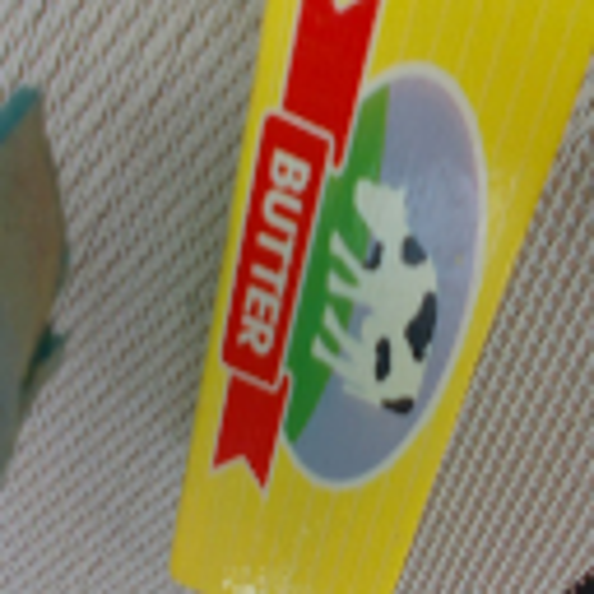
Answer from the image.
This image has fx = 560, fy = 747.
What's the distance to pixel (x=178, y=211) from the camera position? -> 10.6 cm
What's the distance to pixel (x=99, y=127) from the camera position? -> 9.9 cm
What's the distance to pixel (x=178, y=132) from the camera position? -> 10.1 cm
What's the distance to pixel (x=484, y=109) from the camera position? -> 7.6 cm
